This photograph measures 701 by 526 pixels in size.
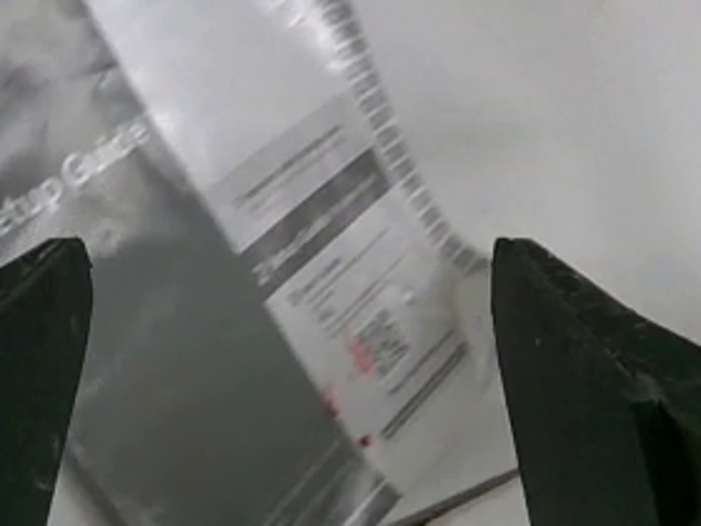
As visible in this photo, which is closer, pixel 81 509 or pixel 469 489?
pixel 81 509

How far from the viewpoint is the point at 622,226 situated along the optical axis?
1.798 feet

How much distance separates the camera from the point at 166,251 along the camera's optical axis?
12.63 inches

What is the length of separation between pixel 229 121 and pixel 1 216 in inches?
3.61

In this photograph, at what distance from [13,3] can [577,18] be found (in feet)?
1.176

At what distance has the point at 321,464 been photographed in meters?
0.347

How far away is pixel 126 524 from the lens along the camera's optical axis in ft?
0.980

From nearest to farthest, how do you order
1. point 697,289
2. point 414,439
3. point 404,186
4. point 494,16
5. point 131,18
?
1. point 131,18
2. point 414,439
3. point 404,186
4. point 494,16
5. point 697,289

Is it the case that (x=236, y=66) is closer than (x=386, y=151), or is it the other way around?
(x=236, y=66)

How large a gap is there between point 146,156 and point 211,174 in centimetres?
2.6

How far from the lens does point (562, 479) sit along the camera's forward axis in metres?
0.111

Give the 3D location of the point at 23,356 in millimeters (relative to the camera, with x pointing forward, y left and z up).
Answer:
(120, 40, -11)

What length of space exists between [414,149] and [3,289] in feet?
1.083

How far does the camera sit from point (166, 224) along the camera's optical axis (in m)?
0.323

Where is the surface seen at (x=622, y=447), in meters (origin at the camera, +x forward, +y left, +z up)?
(0.087, -0.023, -0.016)

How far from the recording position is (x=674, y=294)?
0.577 metres

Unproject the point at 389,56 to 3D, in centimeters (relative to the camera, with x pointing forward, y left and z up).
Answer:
(43.5, -1.7, 9.3)

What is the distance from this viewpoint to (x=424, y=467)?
0.373 metres

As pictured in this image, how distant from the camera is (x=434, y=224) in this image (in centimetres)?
40.7

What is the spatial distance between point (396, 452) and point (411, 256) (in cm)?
7.6

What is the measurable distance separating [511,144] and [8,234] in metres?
0.276

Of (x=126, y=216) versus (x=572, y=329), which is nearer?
(x=572, y=329)

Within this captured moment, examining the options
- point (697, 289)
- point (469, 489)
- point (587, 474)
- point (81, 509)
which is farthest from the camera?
point (697, 289)
